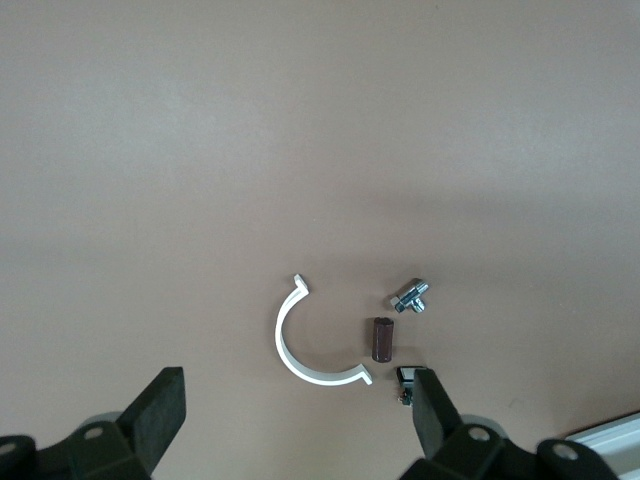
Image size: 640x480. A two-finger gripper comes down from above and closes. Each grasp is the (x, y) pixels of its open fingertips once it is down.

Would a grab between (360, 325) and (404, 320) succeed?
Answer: Yes

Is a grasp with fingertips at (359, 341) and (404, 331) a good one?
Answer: Yes

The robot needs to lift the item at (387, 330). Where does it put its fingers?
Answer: [[366, 337], [397, 338]]

